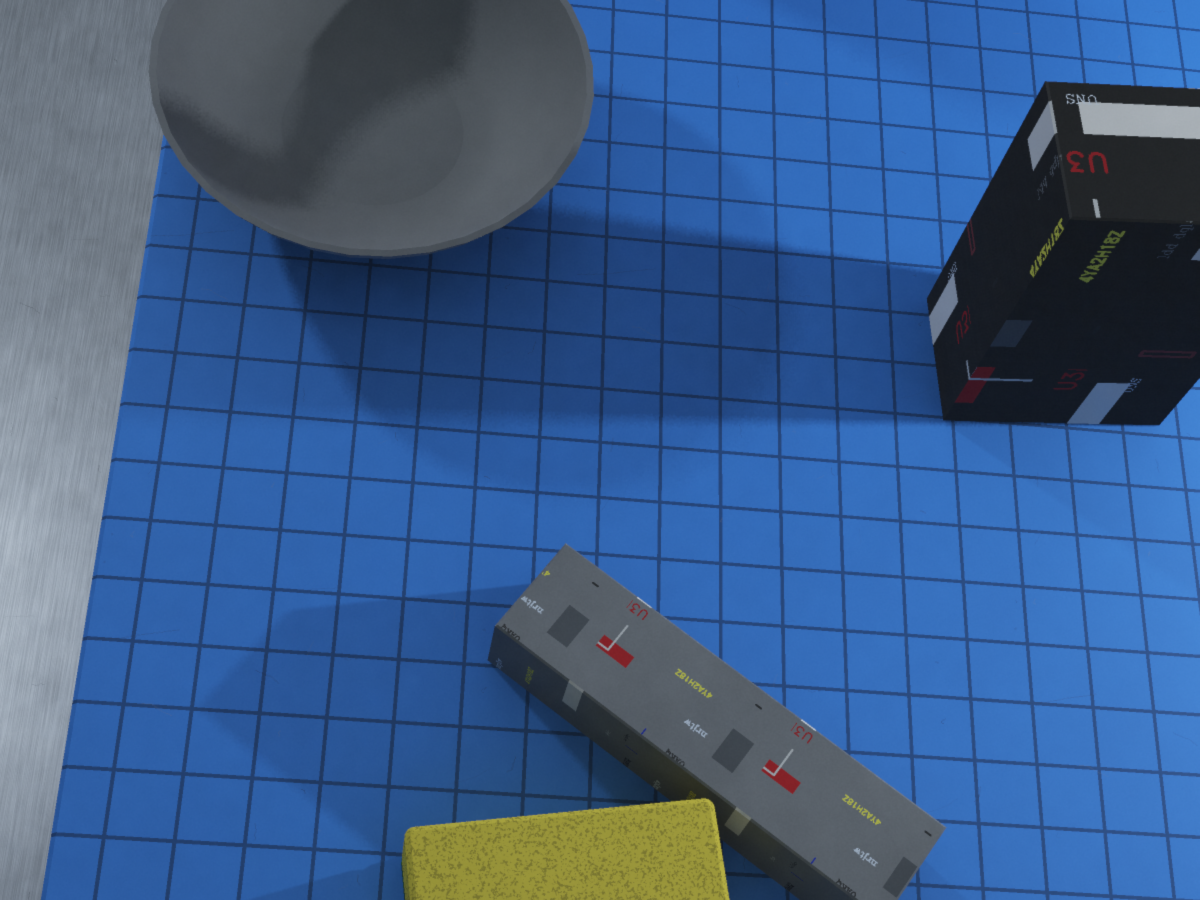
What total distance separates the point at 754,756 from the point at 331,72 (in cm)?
36.2

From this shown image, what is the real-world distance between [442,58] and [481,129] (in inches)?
1.62

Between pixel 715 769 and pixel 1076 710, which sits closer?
pixel 715 769

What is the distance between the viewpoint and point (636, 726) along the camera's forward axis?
68.1cm

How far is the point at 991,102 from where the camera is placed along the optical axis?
2.884 ft

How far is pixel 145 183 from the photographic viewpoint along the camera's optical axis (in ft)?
5.71

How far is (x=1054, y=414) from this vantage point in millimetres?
797

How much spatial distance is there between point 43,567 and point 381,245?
2.905 feet

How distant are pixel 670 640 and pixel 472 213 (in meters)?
0.21

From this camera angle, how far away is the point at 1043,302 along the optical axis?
71.3 cm

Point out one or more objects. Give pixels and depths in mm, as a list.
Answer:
- bowl (373,114): 827 mm

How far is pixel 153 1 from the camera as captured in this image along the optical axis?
6.015ft

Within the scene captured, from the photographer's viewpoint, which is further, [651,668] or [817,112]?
[817,112]

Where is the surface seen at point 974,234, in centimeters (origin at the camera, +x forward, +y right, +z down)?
(76.3, 15.1, -8.7)

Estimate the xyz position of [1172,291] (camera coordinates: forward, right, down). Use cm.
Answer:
(70.9, 21.5, -6.0)

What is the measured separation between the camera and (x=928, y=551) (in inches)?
30.34

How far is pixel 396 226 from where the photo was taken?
0.80 m

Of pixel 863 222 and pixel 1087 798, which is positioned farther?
pixel 863 222
